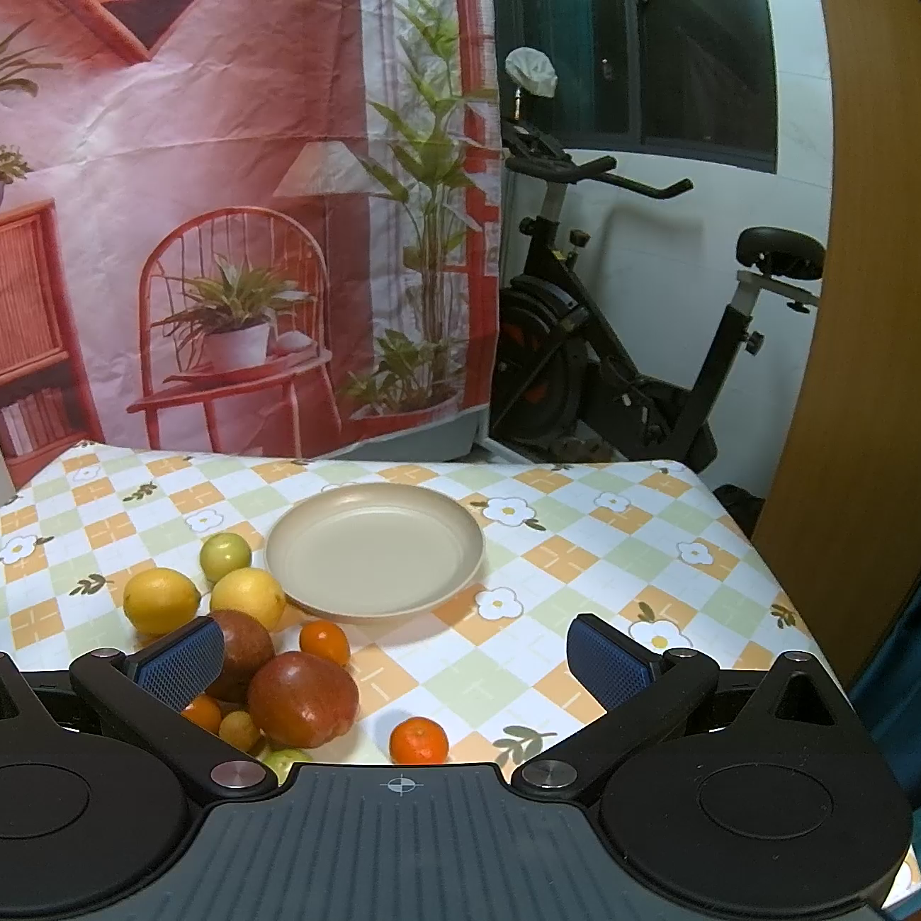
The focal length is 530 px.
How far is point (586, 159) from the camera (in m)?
1.333
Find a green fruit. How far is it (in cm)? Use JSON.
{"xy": [224, 551], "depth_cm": 45.1}
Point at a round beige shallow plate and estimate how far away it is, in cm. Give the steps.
Pixel: (358, 551)
Opposite edges: (266, 560), (483, 540)
Apparent size = sqrt((483 - 266)^2 + (560 - 540)^2) = 218 px
True size ≈ 19.8 cm
Depth = focal length * true size / apparent size = 530 * 19.8 / 218 = 48.1 cm
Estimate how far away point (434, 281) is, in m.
1.235
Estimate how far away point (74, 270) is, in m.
0.762
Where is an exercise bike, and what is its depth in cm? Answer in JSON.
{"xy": [567, 378], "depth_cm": 137.7}
